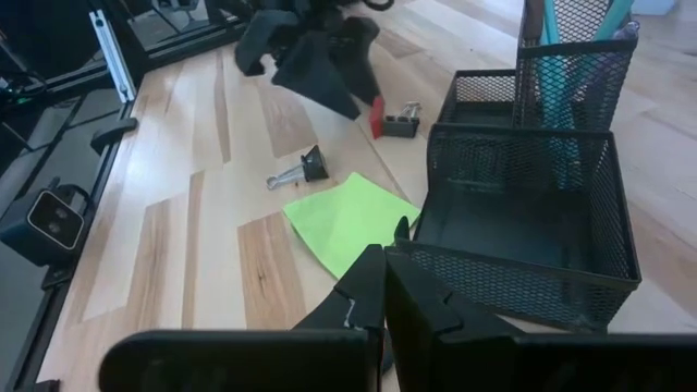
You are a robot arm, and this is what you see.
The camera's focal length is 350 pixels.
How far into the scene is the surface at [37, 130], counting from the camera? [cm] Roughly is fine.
It's roughly 55 centimetres from the lens.
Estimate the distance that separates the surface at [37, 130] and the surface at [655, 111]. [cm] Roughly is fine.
Estimated: 78 centimetres.
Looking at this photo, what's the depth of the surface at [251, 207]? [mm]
I'd estimate 303 millimetres.
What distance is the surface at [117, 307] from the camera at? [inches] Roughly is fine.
Close to 10 inches.
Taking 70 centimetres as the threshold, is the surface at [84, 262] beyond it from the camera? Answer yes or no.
no
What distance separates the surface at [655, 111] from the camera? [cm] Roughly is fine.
I'd estimate 28 centimetres.
